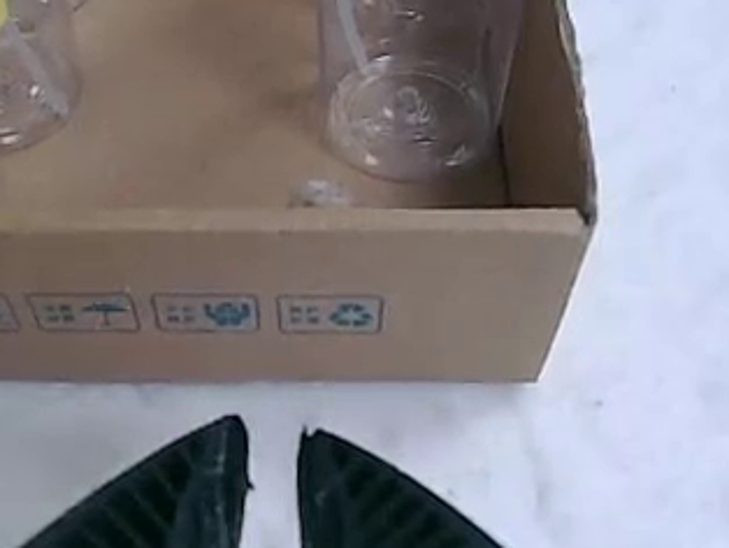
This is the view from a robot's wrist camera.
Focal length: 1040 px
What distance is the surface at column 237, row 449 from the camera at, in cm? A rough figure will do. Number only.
14

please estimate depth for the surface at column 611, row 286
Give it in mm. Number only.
237

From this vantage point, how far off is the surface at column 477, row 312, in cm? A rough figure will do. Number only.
20

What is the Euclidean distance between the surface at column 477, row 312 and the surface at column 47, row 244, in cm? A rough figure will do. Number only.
8

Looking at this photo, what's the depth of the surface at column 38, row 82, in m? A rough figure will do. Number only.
0.25

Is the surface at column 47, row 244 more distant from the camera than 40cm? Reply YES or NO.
NO

